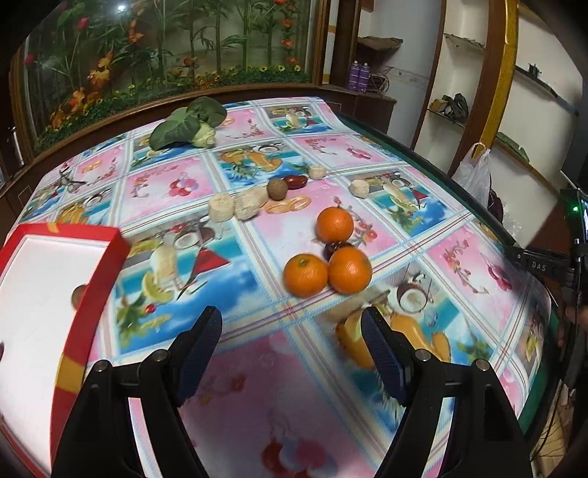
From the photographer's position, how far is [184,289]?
6.02 inches

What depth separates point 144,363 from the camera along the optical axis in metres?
0.061

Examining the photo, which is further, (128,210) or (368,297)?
(128,210)

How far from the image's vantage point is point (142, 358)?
11.3 cm

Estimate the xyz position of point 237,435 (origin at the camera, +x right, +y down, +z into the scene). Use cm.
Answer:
(-3.0, 10.3, 9.1)

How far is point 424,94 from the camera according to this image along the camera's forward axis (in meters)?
0.984

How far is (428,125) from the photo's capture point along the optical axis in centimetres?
94.3

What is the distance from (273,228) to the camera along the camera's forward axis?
0.663ft

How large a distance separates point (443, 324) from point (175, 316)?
20.2 centimetres

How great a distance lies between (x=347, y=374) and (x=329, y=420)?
3.2 centimetres

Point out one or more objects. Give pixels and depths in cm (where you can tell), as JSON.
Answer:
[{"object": "red fruit", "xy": [296, 181], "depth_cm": 23.8}, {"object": "dark plum", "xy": [335, 247]}, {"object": "small brown fruit", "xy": [78, 294]}, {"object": "red-rimmed white box", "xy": [92, 279]}, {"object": "brown kiwi-like fruit", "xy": [278, 188], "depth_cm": 21.7}]

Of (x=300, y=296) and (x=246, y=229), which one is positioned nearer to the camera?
(x=300, y=296)

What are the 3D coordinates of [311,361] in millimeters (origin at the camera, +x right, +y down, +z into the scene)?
(12, 69, 127)

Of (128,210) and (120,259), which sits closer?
(120,259)

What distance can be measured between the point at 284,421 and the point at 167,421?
0.272 ft

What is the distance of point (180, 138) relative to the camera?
0.300 m

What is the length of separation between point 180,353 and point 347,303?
11.8 centimetres

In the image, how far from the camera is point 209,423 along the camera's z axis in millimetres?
94
